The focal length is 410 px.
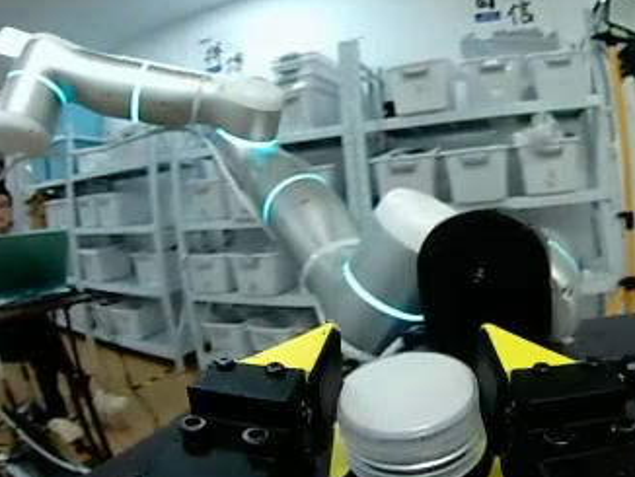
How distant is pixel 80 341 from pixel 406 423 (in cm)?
364.5

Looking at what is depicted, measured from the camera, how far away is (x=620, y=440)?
0.064 metres

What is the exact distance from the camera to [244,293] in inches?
81.40

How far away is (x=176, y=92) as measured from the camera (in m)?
0.592

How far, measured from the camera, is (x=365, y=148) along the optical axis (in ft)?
6.062

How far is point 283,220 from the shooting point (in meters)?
0.502

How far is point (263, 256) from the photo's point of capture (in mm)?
1973

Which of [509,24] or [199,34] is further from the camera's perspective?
[199,34]

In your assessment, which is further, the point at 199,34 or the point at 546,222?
the point at 199,34

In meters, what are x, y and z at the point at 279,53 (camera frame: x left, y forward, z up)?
(0.297, 2.541, 1.209)

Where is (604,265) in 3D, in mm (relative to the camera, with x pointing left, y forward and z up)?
(-1386, 1654, -169)

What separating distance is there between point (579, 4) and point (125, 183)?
3.258 meters

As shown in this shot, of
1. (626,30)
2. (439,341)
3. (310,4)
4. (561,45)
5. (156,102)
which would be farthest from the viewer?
(310,4)

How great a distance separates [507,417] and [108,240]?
3.342 metres

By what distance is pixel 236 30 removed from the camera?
269.9 cm

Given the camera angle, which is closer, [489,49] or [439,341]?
[439,341]

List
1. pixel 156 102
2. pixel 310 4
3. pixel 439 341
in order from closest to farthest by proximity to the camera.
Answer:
1. pixel 439 341
2. pixel 156 102
3. pixel 310 4

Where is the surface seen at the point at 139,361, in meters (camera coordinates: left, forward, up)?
(1.272, 2.589, -0.855)

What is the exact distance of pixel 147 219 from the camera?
105.86 inches

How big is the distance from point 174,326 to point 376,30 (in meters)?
2.144

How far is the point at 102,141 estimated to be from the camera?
3.174 meters

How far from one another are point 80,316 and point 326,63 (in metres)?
2.658

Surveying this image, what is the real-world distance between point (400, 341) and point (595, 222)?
1.920 metres
